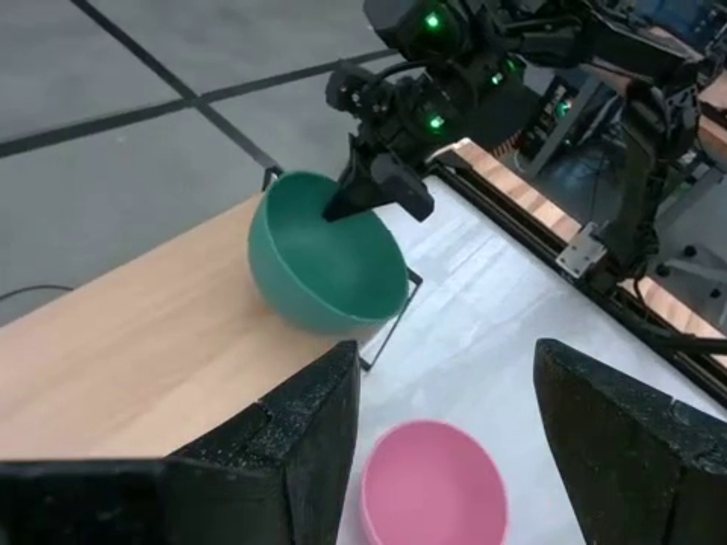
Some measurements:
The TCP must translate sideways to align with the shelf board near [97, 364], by 22.7cm left.
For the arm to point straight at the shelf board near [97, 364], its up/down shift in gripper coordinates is 12.0cm down.
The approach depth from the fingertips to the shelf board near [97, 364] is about 20.5cm.
